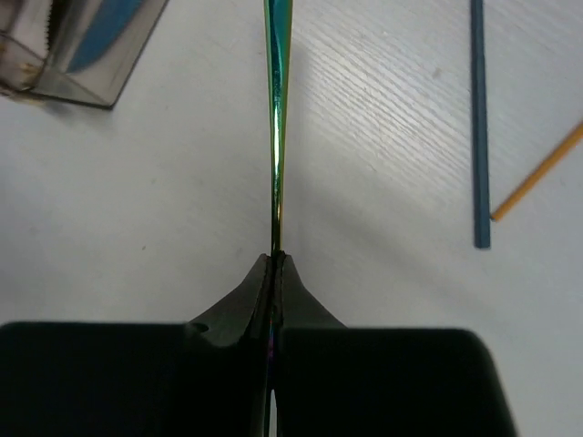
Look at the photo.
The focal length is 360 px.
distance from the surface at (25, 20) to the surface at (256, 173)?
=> Approx. 16.4 cm.
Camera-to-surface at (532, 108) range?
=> Approx. 18.9 cm.
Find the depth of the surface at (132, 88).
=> Approx. 21.4 cm.
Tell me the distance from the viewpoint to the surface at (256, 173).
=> Approx. 21.4 cm.
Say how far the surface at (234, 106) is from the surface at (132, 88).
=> Approx. 6.5 cm.
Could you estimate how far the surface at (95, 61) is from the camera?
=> Approx. 21.0 cm.
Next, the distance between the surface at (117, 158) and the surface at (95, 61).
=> Approx. 5.8 cm.
